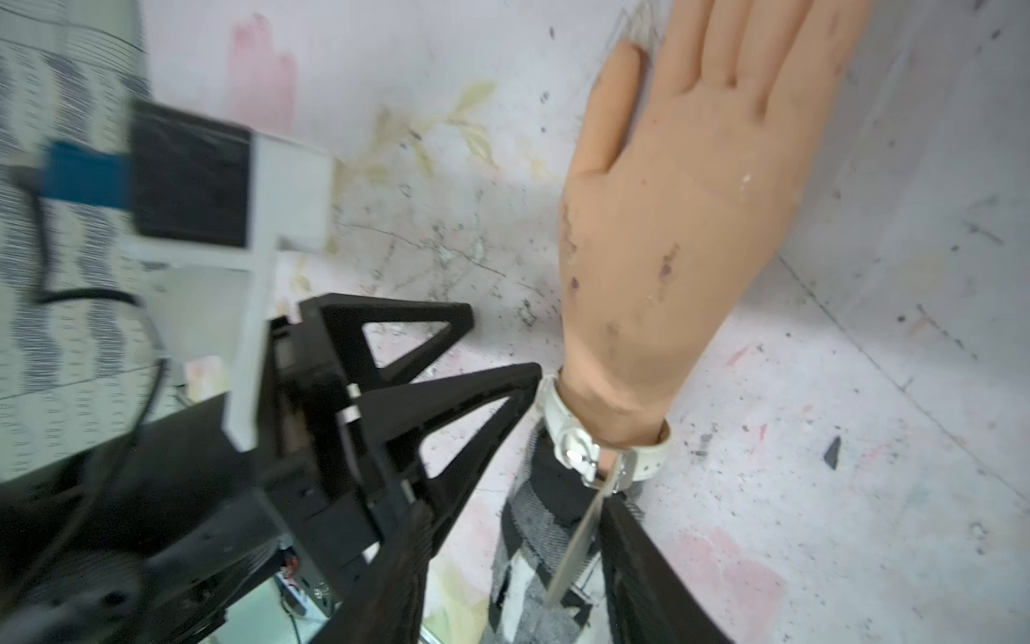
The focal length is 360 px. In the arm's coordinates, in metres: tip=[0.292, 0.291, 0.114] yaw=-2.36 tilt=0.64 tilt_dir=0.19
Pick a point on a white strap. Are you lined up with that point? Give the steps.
White strap: pixel (577, 450)
Where the gripper would land if it went straight down: (581, 444)
Offset right in the image ≈ -0.001 m
Offset up in the image ≈ -0.003 m
Image right, in the arm's axes = (cos(yaw), sin(yaw)) = (cos(-2.36), sin(-2.36)) = (-0.710, -0.704)
Image up, in the arm's axes = (-sin(yaw), cos(yaw)) = (0.704, -0.710)
Move = offset right × image right + offset up × image up = -0.001 × (-0.710, -0.704) + (-0.003) × (0.704, -0.710) = (-0.001, 0.003) m
Target = tip + move = (0.292, 0.291) + (-0.001, 0.003) = (0.291, 0.294) m
Distance to move = √((-0.001)² + 0.003²) = 0.003 m
Lined up (within 0.02 m)? 0.003 < 0.02, so yes
